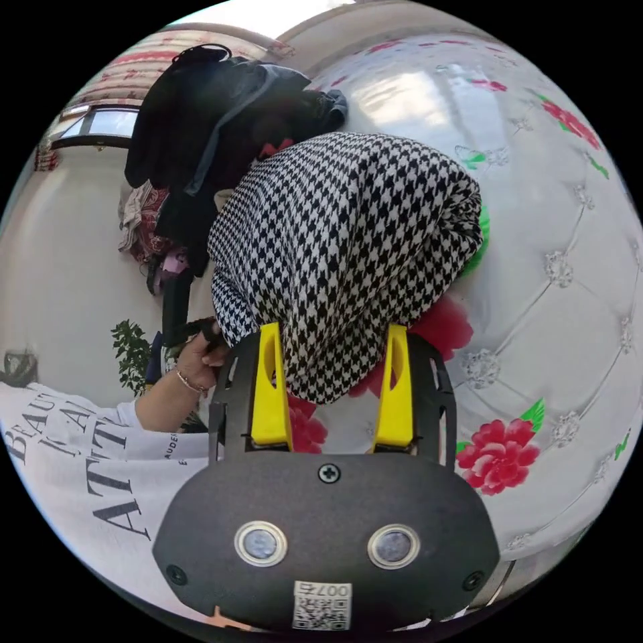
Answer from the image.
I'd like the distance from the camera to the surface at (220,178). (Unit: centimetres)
The surface at (220,178) is at a depth of 37.2 cm.
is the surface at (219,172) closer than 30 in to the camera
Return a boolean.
True
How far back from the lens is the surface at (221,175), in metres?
Seen from the camera, the surface at (221,175) lies at a depth of 0.365 m.
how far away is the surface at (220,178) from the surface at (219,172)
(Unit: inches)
The segment joining the surface at (219,172) and the surface at (220,178) has a length of 0.7 in.
